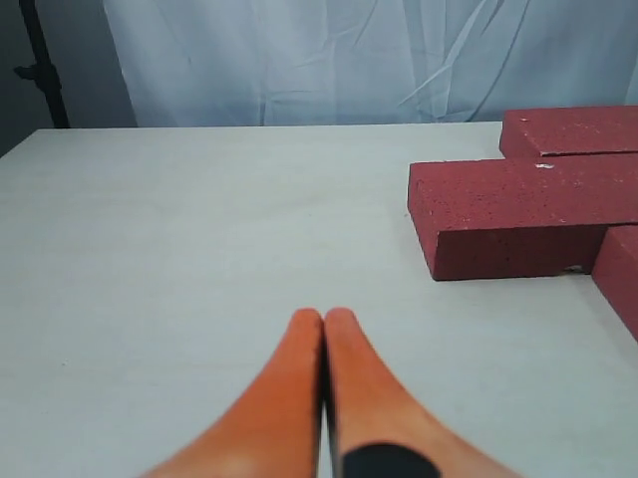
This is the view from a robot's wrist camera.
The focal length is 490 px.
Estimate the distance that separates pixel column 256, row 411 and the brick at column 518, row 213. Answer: 35.9 cm
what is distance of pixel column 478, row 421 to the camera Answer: 29.4 cm
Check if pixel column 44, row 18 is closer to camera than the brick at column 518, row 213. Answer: no
